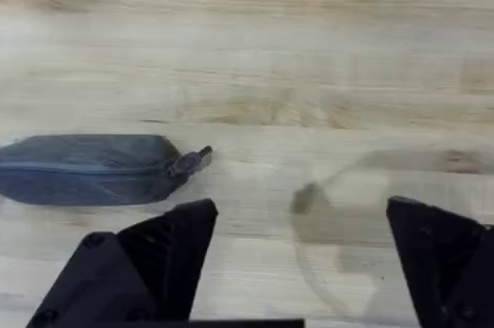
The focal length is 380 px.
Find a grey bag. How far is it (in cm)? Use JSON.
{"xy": [59, 169], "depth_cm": 37.4}
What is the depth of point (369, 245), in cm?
43.8
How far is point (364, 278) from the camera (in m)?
0.437
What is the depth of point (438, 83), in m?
0.435
